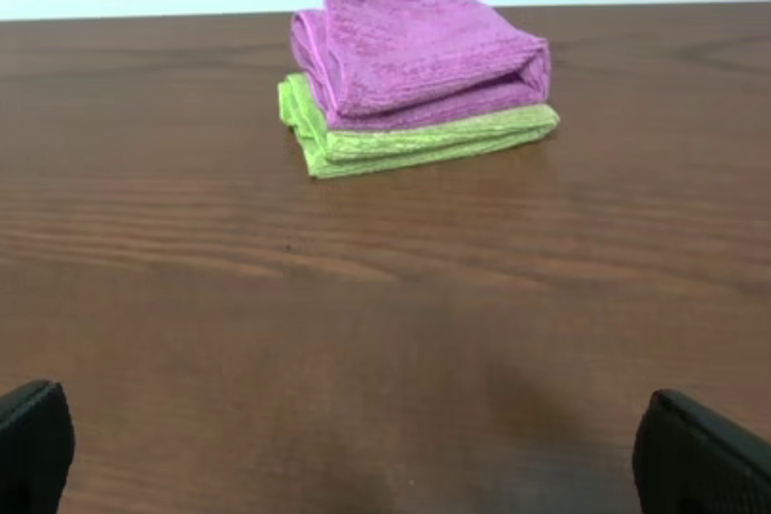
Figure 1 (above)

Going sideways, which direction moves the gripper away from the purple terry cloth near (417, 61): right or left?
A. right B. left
B.
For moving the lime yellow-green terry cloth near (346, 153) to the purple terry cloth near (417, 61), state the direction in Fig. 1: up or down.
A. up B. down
A.
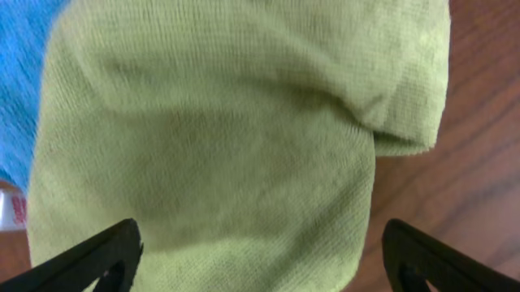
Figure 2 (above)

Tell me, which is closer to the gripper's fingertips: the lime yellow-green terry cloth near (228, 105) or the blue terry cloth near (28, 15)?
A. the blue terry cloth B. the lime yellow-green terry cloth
B.
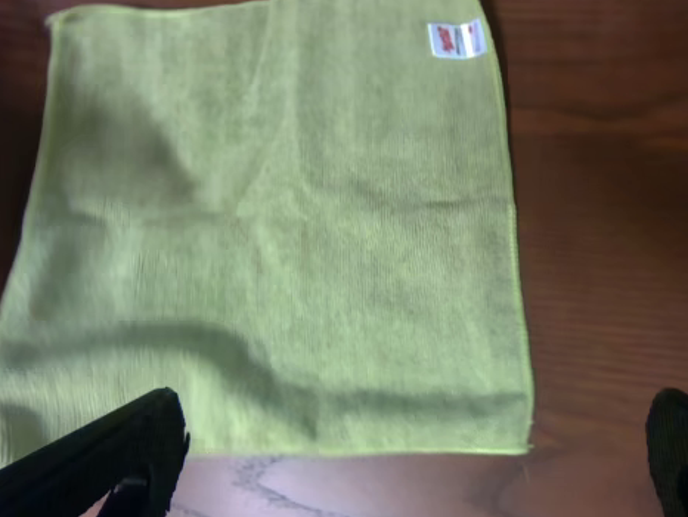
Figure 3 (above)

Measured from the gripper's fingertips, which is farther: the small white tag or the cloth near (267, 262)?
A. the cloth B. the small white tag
B.
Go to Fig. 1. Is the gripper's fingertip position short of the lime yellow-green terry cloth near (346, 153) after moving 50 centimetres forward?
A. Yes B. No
B.
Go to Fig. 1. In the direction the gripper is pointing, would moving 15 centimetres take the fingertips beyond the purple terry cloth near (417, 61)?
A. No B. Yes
A.
